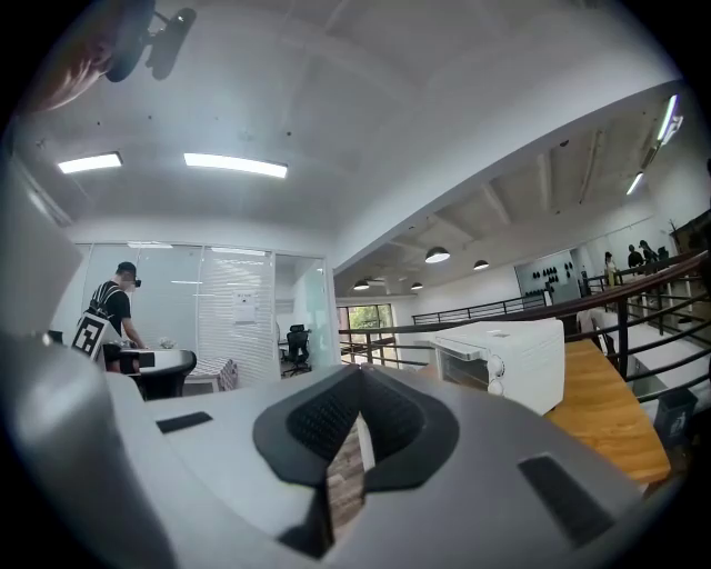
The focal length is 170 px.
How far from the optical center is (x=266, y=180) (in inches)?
88.96

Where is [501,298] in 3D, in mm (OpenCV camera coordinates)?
(4734, 511, 4612)

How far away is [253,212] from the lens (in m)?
2.496

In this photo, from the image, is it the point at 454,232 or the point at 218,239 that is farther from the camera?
the point at 454,232

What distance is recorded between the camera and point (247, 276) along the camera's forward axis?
2254 millimetres

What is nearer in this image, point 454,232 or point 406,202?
point 406,202

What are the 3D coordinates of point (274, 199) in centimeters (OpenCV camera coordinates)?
(-154.2, -152.9, 270.4)

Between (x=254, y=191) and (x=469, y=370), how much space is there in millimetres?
3393

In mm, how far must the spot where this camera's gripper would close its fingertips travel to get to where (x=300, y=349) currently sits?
3774

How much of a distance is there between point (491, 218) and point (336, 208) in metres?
4.184

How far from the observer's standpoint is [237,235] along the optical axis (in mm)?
2290

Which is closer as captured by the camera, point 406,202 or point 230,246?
point 406,202

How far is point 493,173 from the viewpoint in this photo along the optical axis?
102.8cm

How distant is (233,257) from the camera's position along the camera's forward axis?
2202 millimetres

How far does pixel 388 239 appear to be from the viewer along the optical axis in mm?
2141

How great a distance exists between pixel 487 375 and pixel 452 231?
4.963 m

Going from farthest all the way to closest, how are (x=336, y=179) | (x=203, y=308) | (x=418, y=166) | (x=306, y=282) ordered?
(x=306, y=282) > (x=336, y=179) > (x=203, y=308) > (x=418, y=166)

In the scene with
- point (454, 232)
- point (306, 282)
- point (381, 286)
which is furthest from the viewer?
point (381, 286)

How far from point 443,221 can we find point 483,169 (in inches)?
129.43

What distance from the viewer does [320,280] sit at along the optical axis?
9.846 ft

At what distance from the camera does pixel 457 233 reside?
174.49 inches

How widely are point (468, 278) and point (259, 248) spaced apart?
6.389 meters

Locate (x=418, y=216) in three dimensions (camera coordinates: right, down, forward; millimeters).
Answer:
(628, -713, 1670)

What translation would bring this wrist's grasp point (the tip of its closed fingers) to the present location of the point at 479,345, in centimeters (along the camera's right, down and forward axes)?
(32.2, 11.0, 26.5)

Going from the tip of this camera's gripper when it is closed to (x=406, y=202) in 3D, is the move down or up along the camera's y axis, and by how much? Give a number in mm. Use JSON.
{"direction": "up", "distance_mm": 944}

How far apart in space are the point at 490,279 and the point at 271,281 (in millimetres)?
6364

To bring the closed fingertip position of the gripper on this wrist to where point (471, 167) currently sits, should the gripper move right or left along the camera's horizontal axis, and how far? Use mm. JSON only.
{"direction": "right", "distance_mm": 953}
